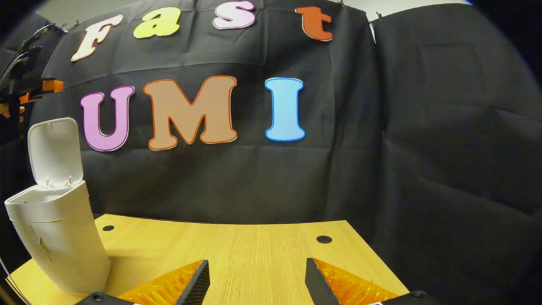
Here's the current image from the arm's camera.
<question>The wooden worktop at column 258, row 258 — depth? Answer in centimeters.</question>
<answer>51.7 cm</answer>
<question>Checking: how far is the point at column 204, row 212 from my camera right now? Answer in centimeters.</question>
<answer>81.4 cm</answer>
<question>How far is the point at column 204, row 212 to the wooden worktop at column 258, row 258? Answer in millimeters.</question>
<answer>391 mm</answer>
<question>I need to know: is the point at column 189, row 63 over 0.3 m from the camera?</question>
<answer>Yes</answer>
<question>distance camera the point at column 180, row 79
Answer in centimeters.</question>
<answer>75.7 cm</answer>
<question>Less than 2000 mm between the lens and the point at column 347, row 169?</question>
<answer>Yes</answer>
